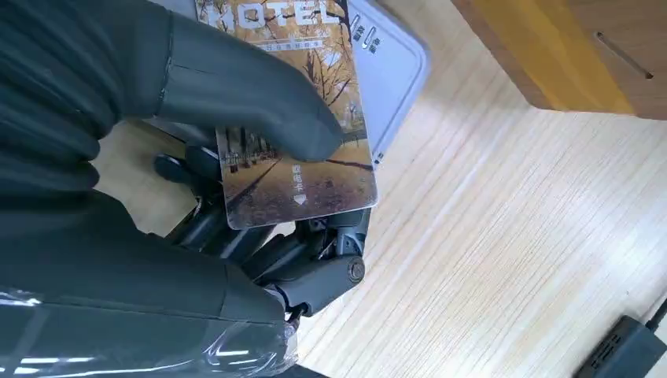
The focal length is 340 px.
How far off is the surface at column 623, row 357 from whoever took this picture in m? Close to 0.262 m.
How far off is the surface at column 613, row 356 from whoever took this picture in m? Close to 0.261 m.
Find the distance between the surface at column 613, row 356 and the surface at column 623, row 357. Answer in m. About 0.008 m, straight-line.
